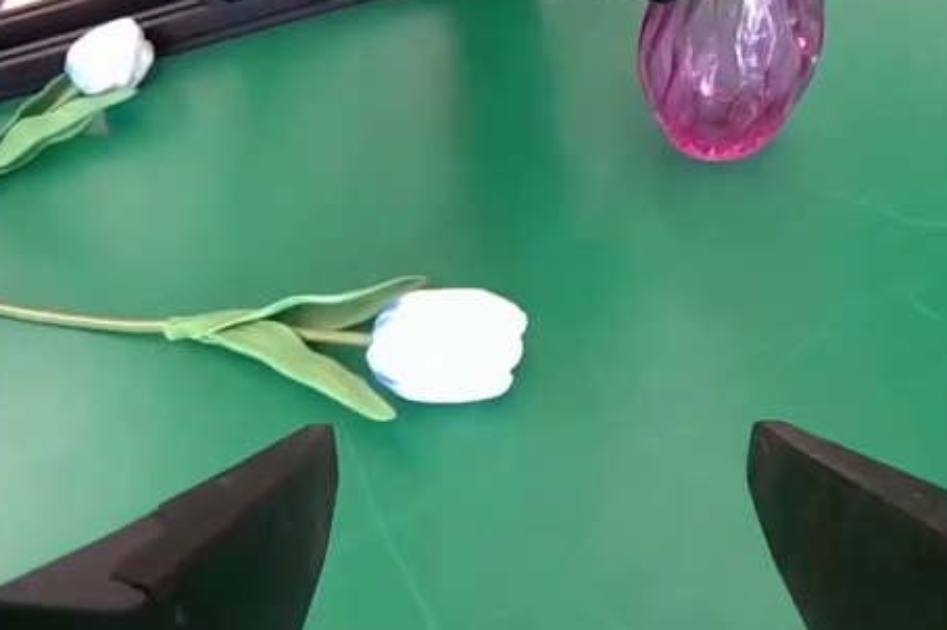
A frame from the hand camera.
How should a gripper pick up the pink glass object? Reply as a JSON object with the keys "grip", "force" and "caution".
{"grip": "close evenly on both sides of the body", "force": "gentle but firm enough to stop it slipping", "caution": "it looks like smooth glass, so avoid knocking or dropping it"}
The white bud flower at (445,347) — how far ahead of the fingertips along the approach axis? Tell me briefly.
About 10.1 cm along the axis.
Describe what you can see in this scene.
Two white tulip-like flowers with green leaves lie on a green surface, one near the middle and one at the upper left. A pink, see-through glass vessel stands at the upper right, and a dark, ridged object runs along the top left edge. The dark fingers of a gripper reach in from the bottom corners.
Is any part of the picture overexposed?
Yes, the white petals are washed out.
